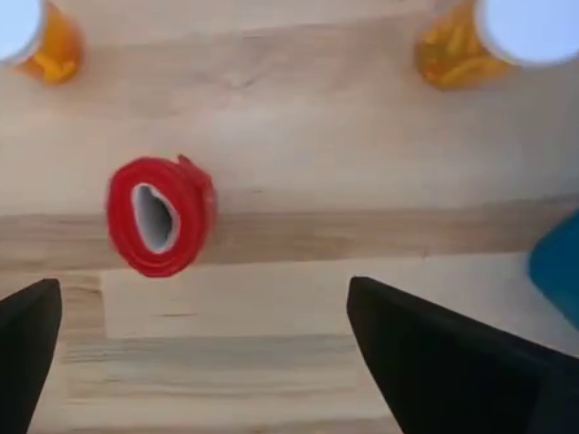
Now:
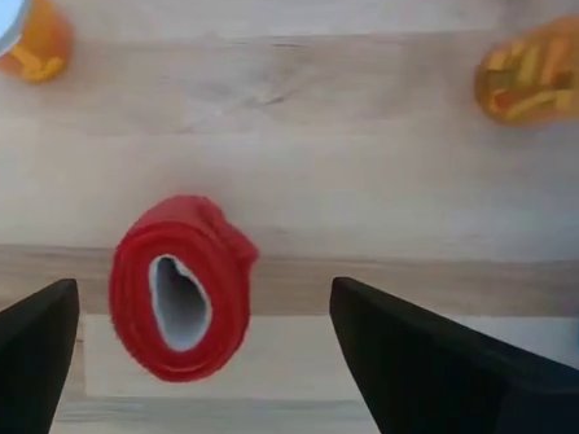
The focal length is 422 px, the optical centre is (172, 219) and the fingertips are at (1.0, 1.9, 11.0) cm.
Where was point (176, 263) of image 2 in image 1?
[150, 189]
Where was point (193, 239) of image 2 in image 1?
[162, 170]
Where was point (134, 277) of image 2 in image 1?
[121, 202]
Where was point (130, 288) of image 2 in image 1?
[119, 210]
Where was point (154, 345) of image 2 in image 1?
[139, 248]
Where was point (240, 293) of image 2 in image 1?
[198, 209]
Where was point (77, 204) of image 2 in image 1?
[92, 178]
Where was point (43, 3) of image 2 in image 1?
[57, 13]
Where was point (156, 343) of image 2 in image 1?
[139, 247]
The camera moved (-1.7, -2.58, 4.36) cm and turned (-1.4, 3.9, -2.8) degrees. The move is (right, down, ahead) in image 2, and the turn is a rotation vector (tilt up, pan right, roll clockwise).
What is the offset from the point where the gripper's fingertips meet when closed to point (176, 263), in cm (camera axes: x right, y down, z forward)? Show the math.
Match in image 1: (150, 189)
Lens distortion: small
Without the rotation = (150, 189) rotated by (1.4, -3.9, 2.8) degrees = (123, 177)
Parallax in y = 177 − 263 = -86 px
Pixels from centre = 177 − 219 = -42 px
Depth = (focal length × move down − pixels from centre × move ahead) / parallax = (422 × (-2.58) − (-42) × 4.36) / (-86) = (-1088.76 − (-183.12)) / (-86) = -905.64 / (-86) = 10.5 cm
Right of the camera = (x − centre x) × depth / focal length = (176 − 172) × 10.5 / 422 = 0.1 cm
Down from the camera = (y − centre y) × depth / focal length = (263 − 219) × 10.5 / 422 = 1.1 cm
Offset = (right, down, depth) − fingertips = (0.1, 1.1, 10.5) − (1.0, 1.9, 11.0) = (-0.9, -0.8, -0.5) cm
Is that point where the fingertips would close? yes
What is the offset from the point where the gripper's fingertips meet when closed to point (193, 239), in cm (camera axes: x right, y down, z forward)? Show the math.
Match in image 1: (162, 170)
Lens distortion: small
Without the rotation = (162, 170) rotated by (1.4, -3.9, 2.8) degrees = (136, 158)
Parallax in y = 158 − 239 = -81 px
Pixels from centre = 158 − 219 = -61 px
Depth = (focal length × move down − pixels from centre × move ahead) / parallax = (422 × (-2.58) − (-61) × 4.36) / (-81) = (-1088.76 − (-265.96)) / (-81) = -822.8 / (-81) = 10.2 cm
Right of the camera = (x − centre x) × depth / focal length = (193 − 172) × 10.2 / 422 = 0.5 cm
Down from the camera = (y − centre y) × depth / focal length = (239 − 219) × 10.2 / 422 = 0.5 cm
Offset = (right, down, depth) − fingertips = (0.5, 0.5, 10.2) − (1.0, 1.9, 11.0) = (-0.5, -1.4, -0.8) cm
Is that point where the fingertips would close? maybe
